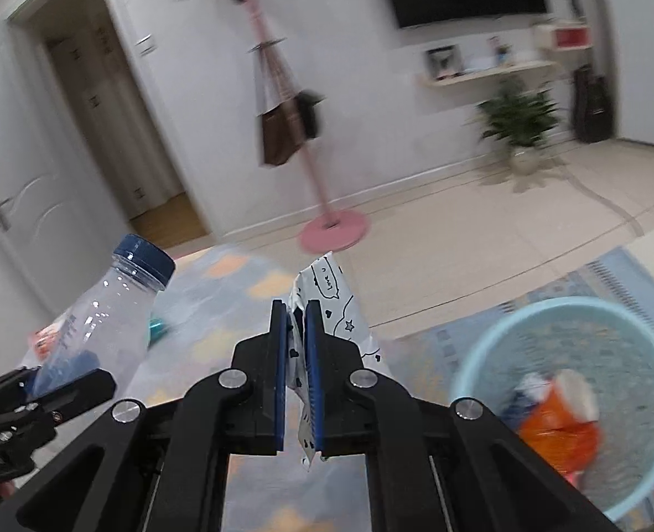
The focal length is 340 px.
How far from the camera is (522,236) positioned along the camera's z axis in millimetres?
1361

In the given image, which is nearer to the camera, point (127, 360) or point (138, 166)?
point (127, 360)

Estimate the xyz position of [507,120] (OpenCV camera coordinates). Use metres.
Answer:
(0.997, -0.747, 1.532)

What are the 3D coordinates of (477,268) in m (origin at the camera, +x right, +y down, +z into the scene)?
(0.627, 0.020, 1.319)

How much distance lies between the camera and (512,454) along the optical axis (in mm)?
55

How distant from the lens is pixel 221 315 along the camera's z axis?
37.4cm

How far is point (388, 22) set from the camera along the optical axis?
1.40 m

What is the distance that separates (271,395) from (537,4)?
91.65 inches

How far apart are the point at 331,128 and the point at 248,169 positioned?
0.51 meters

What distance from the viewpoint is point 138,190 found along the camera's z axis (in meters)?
3.11

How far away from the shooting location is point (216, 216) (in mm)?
1957

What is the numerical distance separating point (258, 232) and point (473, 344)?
5.319ft

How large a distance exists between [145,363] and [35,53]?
2.58 metres

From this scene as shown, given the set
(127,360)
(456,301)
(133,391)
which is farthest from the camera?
(456,301)

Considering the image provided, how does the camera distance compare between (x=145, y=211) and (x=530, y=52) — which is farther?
(x=145, y=211)

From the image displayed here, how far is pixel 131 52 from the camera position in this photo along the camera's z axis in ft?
4.33

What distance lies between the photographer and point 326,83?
61.80 inches

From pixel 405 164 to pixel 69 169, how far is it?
7.169 ft

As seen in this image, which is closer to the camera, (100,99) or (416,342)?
(416,342)

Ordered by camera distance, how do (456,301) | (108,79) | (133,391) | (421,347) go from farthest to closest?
(108,79)
(456,301)
(421,347)
(133,391)

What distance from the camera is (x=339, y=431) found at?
0.07 m

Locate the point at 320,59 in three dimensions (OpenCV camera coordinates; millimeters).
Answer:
(-15, -1034, 1492)

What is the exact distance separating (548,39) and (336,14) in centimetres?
129.5
